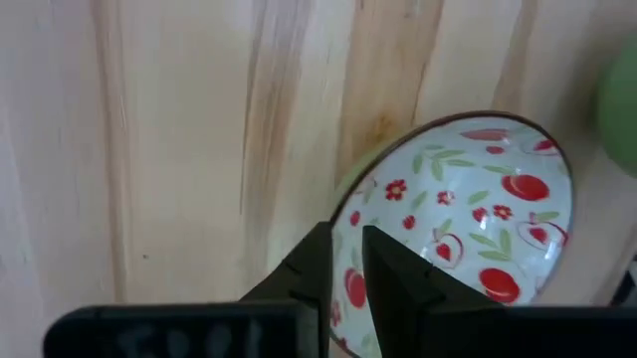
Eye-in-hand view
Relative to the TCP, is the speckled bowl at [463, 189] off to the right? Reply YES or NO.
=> YES
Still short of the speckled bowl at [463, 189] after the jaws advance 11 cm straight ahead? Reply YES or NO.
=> NO
